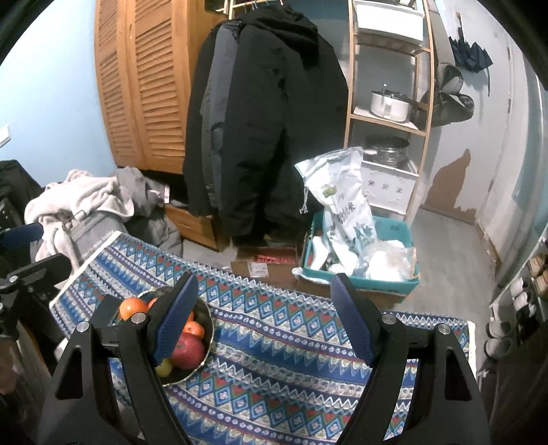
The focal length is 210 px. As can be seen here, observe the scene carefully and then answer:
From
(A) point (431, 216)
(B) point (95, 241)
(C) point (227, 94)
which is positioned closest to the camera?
(C) point (227, 94)

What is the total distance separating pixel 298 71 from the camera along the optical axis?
18.94 inches

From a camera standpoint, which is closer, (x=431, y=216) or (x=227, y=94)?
(x=227, y=94)

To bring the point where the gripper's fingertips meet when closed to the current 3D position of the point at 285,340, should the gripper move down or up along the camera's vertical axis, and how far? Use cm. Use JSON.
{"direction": "down", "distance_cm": 20.0}

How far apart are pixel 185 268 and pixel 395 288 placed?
569 mm

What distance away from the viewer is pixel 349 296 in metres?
0.088

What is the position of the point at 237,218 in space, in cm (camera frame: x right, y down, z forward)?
(-8.4, -0.9, 65.3)

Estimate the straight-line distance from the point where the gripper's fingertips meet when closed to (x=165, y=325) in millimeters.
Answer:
72

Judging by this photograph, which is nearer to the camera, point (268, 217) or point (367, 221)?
point (367, 221)

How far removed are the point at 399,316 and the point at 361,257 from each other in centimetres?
22.0

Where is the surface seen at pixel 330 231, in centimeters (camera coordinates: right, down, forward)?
(18.7, 2.8, 58.5)

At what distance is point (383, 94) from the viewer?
1.746 feet

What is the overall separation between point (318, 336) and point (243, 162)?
45.1cm

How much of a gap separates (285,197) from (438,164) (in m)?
1.276

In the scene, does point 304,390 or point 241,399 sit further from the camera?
point 304,390

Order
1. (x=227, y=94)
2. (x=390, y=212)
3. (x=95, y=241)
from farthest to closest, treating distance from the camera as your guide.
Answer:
(x=390, y=212)
(x=95, y=241)
(x=227, y=94)

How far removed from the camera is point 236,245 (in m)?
0.989

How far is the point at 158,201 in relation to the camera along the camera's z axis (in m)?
0.959

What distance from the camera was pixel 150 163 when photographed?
0.882 metres

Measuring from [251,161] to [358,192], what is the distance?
0.336 meters

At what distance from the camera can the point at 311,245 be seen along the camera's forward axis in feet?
2.143

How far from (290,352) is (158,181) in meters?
1.040

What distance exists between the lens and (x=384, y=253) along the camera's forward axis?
1.704 feet

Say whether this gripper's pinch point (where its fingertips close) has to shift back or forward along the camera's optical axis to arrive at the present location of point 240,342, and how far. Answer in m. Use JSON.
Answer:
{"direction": "forward", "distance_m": 0.228}

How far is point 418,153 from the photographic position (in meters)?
0.748

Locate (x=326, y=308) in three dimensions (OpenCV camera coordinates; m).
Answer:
(0.130, 0.184, 0.408)

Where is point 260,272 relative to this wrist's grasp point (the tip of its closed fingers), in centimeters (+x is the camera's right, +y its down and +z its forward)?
(-1.9, 16.1, 67.2)
